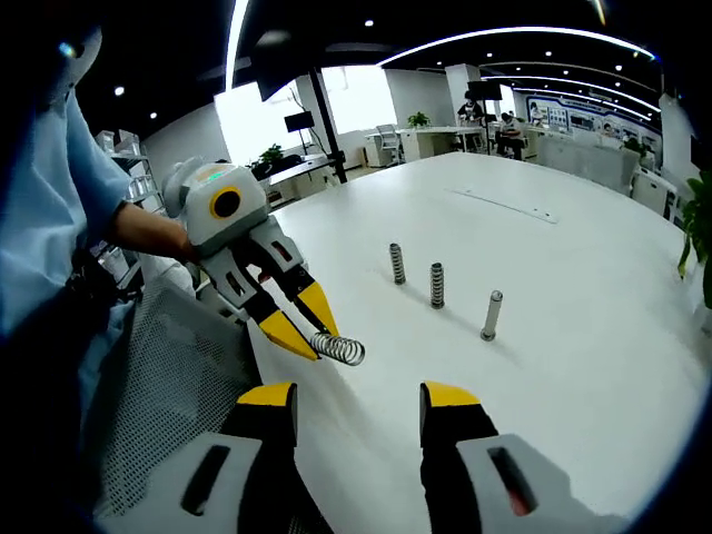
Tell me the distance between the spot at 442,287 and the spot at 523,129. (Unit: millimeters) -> 4657 millimeters
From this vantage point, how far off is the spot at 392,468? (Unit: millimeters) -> 139 millimeters
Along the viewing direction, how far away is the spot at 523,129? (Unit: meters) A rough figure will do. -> 2.83 meters
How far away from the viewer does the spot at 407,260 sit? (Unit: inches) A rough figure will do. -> 14 inches
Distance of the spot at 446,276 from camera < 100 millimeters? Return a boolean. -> false
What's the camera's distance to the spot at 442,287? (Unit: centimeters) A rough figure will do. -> 26 centimeters
